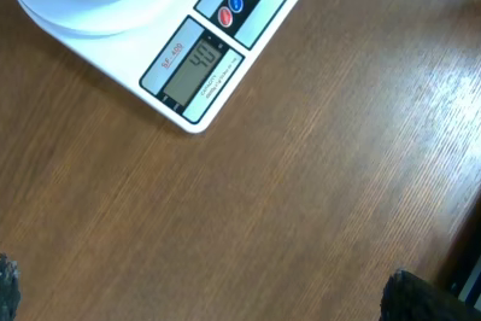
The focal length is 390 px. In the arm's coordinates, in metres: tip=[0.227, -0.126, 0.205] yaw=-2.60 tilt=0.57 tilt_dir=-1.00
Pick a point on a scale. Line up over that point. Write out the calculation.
Scale: pixel (175, 36)
Where the gripper would land: (211, 224)
Error right in the image ≈ -0.029 m
Error up in the image ≈ 0.144 m
Image right, in the arm's axes = (cos(yaw), sin(yaw)) = (cos(-2.60), sin(-2.60)) = (-0.857, -0.516)
Image up, in the arm's axes = (-sin(yaw), cos(yaw)) = (0.516, -0.857)
Move = error right × image right + error up × image up = -0.029 × (-0.857, -0.516) + 0.144 × (0.516, -0.857) = (0.099, -0.108) m
Goal = tip + move = (0.227, -0.126) + (0.099, -0.108) = (0.326, -0.234) m
Distance to move = √(0.099² + (-0.108)²) = 0.147 m
Already lined up (within 0.02 m)? 0.147 ≥ 0.02, so no
